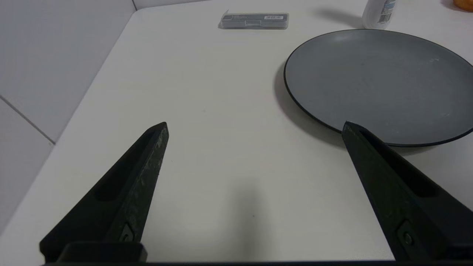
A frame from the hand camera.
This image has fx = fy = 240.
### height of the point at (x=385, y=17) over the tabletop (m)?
0.021m

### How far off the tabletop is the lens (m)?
0.224m

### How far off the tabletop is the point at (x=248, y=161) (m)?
0.000m

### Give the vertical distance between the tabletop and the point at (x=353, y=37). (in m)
0.017m

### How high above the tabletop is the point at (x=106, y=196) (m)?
0.157m

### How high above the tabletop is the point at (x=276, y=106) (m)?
0.000m

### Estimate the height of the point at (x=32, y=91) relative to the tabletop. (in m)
0.064m

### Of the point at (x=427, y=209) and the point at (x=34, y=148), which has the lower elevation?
the point at (x=34, y=148)

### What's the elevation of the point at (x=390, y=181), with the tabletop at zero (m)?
0.143m

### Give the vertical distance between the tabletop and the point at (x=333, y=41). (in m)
0.017m

